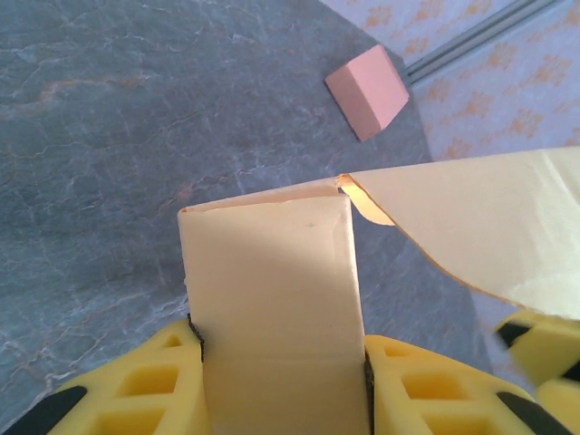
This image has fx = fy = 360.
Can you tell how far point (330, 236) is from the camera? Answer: 76 mm.
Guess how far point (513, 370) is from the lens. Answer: 626 mm.
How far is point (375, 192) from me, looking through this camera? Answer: 77 mm.
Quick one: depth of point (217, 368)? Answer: 82 mm.
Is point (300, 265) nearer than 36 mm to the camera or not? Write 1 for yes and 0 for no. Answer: 0
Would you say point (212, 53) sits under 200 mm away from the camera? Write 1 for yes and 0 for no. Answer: 0
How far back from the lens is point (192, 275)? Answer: 81 mm.
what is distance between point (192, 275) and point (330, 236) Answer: 32 mm.
